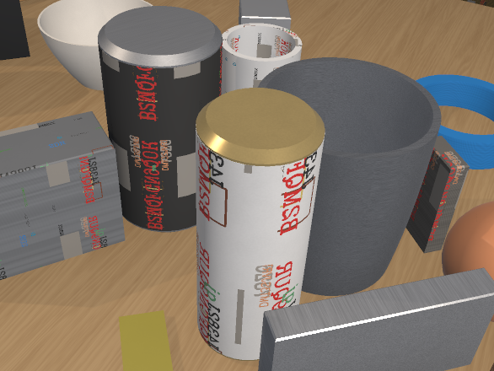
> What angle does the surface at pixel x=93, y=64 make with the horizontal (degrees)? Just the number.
68
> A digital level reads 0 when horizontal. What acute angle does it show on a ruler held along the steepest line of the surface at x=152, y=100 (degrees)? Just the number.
90
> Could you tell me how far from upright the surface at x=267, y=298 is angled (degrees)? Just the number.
0
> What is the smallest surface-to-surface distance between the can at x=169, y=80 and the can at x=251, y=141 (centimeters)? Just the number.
5
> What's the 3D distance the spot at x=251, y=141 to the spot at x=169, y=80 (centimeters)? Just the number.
10
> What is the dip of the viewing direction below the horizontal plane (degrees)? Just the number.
40
